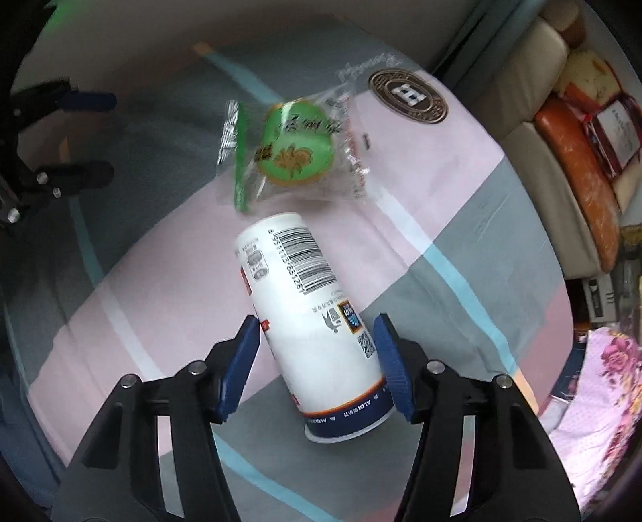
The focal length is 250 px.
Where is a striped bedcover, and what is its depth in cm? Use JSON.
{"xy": [123, 278], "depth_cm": 13.7}
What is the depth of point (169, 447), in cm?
11.7
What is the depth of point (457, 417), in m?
0.05
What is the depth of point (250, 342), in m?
0.10
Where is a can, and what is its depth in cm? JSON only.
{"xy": [319, 341], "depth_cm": 10.0}
